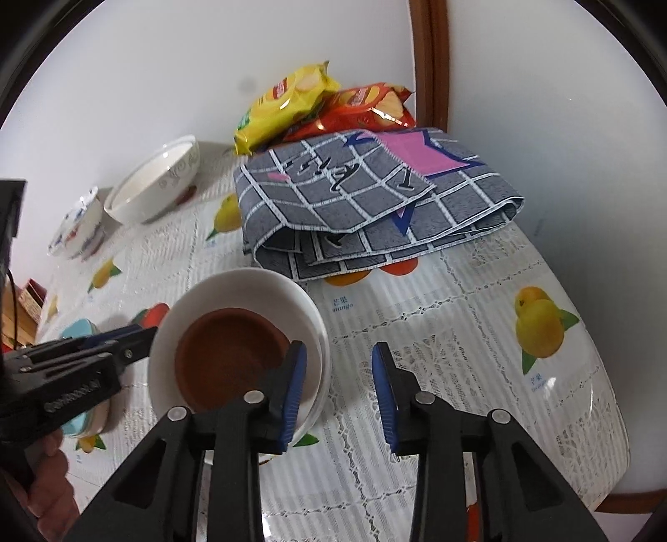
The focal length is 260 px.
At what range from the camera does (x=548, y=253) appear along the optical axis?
0.304 metres

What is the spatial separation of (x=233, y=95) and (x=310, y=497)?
1.829ft

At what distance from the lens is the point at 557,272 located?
29.2 centimetres

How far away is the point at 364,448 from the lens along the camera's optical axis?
0.468 ft

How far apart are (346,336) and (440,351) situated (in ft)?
0.232

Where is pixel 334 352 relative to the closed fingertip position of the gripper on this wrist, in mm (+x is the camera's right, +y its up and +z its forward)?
(-5, -13, 54)

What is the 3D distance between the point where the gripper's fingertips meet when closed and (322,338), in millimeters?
13

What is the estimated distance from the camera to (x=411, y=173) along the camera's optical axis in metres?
0.231

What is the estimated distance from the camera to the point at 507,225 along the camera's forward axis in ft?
0.722

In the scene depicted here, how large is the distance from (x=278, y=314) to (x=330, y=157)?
18.4 centimetres

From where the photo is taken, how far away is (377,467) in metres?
0.134

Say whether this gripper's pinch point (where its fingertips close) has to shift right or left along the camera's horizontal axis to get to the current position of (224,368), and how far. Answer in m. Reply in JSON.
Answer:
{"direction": "left", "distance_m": 0.070}

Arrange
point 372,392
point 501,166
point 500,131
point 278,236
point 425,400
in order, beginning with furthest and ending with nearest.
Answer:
point 501,166 → point 500,131 → point 278,236 → point 372,392 → point 425,400

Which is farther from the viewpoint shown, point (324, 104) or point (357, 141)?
point (324, 104)

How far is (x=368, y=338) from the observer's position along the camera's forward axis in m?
0.185

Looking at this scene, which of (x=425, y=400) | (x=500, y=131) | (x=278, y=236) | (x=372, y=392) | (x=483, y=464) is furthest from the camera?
(x=500, y=131)

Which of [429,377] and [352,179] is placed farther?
[352,179]

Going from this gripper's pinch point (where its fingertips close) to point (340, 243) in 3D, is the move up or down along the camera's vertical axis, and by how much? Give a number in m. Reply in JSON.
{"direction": "up", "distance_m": 0.069}

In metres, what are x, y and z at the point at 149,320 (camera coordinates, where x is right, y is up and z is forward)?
(-0.203, -0.039, 0.220)

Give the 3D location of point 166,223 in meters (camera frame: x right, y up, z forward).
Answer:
(-0.250, 0.088, 0.304)

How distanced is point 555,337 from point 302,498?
0.229m

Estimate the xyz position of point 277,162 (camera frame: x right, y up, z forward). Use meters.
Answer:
(-0.070, 0.139, 0.265)

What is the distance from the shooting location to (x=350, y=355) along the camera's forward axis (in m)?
0.180

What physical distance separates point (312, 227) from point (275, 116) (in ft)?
0.773

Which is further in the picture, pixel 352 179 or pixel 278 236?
pixel 352 179

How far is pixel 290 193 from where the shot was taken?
0.744ft

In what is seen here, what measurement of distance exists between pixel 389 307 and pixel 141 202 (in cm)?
34.9
